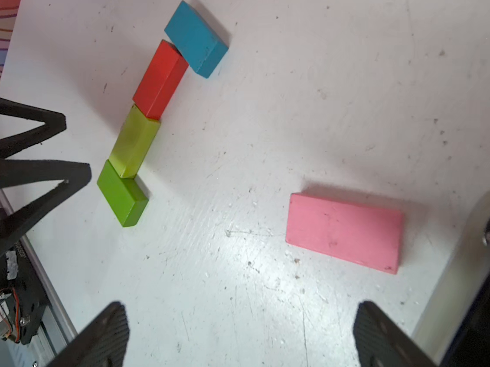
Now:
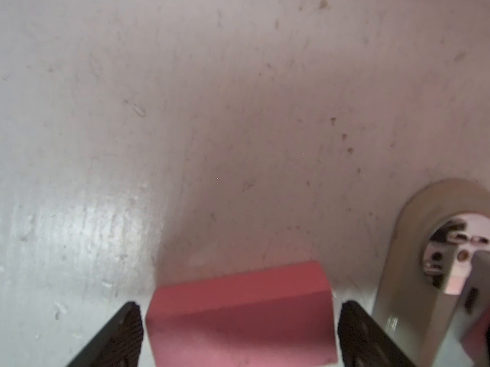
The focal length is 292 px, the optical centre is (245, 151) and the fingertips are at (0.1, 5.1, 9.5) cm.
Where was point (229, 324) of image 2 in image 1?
[333, 214]
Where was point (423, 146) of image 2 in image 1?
out of view
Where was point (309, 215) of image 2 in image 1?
[405, 178]
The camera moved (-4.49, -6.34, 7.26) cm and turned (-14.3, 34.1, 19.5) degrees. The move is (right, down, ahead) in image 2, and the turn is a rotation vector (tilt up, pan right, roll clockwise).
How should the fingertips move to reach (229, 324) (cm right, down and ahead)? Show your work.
In image 1: (333, 214)
Lens distortion: small
Corrected for the turn = (333, 214) rotated by (14.3, -34.1, -19.5) degrees = (160, 137)
Parallax in y = 137 − 324 = -187 px
Pixels from centre = 137 − 151 = -14 px
Depth = (focal length × move down − pixels from centre × move ahead) / parallax = (292 × (-6.34) − (-14) × 7.26) / (-187) = (-1851.28 − (-101.64)) / (-187) = -1749.64 / (-187) = 9.4 cm
Right of the camera ≈ -0.5 cm
Down from the camera ≈ 5.2 cm
From the fingertips = (right, down, depth) − fingertips = (-0.5, 5.2, 9.4) − (0.1, 5.1, 9.5) = (-0.6, 0.1, -0.1) cm
Between the fingers? yes
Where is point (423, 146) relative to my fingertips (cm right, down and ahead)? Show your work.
In image 1: out of view, so can't triangulate
Depth by eye ≈ 10.1 cm
Right of the camera = (x − centre x) × depth / focal length = (423 − 245) × 10.1 / 292 = 6.2 cm
Down from the camera = (y − centre y) × depth / focal length = (146 − 151) × 10.1 / 292 = -0.2 cm
From the fingertips = (right, down, depth) − fingertips = (6.2, -0.2, 10.1) − (0.1, 5.1, 9.5) = (6.1, -5.3, 0.6) cm
Between the fingers? no
